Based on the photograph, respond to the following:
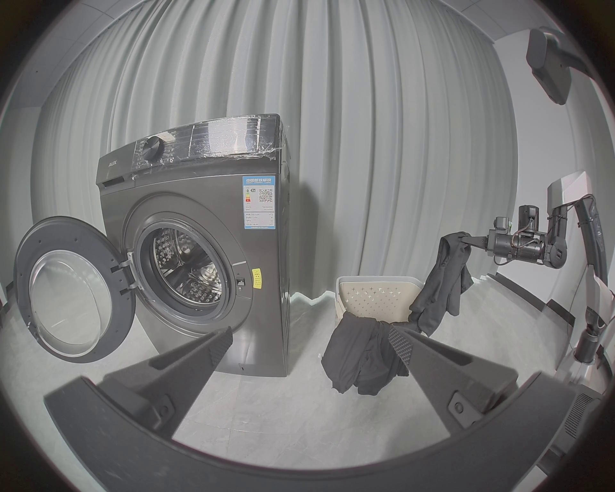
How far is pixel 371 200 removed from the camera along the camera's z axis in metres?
0.940

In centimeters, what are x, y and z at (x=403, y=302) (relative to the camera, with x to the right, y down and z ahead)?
(45.5, 26.4, 69.4)

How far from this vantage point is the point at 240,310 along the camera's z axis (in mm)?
431

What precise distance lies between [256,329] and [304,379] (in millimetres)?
345

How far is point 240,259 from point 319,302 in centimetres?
79.7

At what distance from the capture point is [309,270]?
994 mm

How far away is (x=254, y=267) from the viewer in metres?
0.383

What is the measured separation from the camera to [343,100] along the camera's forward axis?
2.432 feet

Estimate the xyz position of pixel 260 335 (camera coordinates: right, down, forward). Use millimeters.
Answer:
(-142, 274, 462)

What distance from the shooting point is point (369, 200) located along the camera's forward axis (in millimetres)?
901

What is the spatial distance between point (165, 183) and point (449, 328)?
4.736 ft

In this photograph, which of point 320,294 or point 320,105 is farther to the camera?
point 320,294

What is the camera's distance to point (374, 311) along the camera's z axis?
2.390 feet

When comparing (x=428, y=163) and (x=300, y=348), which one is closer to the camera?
(x=300, y=348)

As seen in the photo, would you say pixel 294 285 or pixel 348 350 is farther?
pixel 294 285

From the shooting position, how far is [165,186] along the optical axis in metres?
0.303

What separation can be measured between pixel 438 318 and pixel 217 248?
2.109 feet
